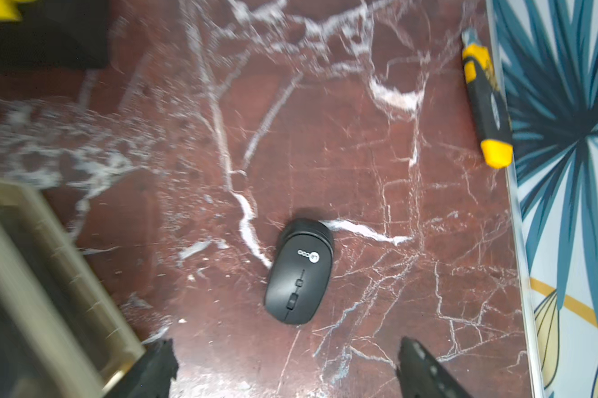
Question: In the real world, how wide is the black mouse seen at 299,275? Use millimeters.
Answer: Approx. 56 millimeters.

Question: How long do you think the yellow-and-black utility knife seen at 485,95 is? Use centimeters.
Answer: Approx. 16.4 centimeters.

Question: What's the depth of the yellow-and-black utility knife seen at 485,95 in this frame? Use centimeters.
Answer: Approx. 34.5 centimeters.

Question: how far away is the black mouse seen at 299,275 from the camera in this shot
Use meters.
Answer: Approx. 0.295 meters.

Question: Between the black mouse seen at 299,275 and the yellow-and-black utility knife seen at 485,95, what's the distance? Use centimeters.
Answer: Approx. 28.2 centimeters.

